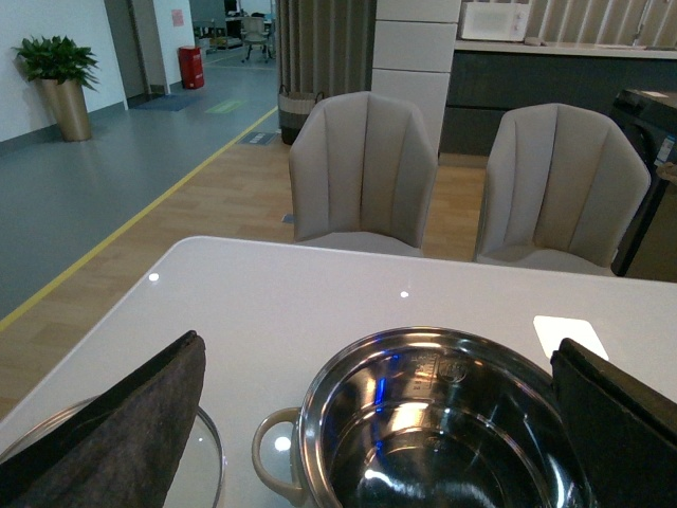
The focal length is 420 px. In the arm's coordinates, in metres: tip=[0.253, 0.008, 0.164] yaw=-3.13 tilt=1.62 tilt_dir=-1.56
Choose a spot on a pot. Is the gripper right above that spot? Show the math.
Pot: at (444, 422)
Spot straight below the gripper: below the image
Offset right in the image ≈ 0.109 m
Offset up in the image ≈ 0.218 m
Image right, in the arm's axes = (cos(yaw), sin(yaw)) = (cos(-3.13), sin(-3.13)) = (-1.000, -0.012)
Image up, in the arm's axes = (-sin(yaw), cos(yaw)) = (0.012, -1.000)
Move = offset right * image right + offset up * image up = 0.109 * (-1.000, -0.012) + 0.218 * (0.012, -1.000) = (-0.106, -0.219) m
Target = tip + move = (0.253, 0.008) + (-0.106, -0.219) = (0.147, -0.211) m
Length of the move = sqrt((-0.106)^2 + (-0.219)^2) = 0.243 m
Lined up (within 0.02 m)? 0.243 >= 0.02, so no
